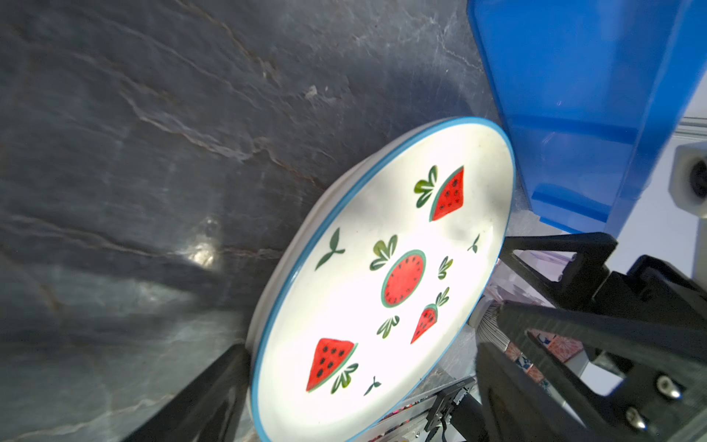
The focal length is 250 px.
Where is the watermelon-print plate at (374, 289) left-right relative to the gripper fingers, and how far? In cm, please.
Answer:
right: 1.1 cm
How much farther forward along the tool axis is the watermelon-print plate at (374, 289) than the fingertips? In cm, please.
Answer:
5.0 cm
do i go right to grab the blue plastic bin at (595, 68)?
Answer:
yes
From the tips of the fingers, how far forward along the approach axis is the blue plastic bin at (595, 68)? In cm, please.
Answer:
8.3 cm
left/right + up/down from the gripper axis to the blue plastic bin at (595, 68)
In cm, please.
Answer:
right: 12.4 cm / up: 9.4 cm
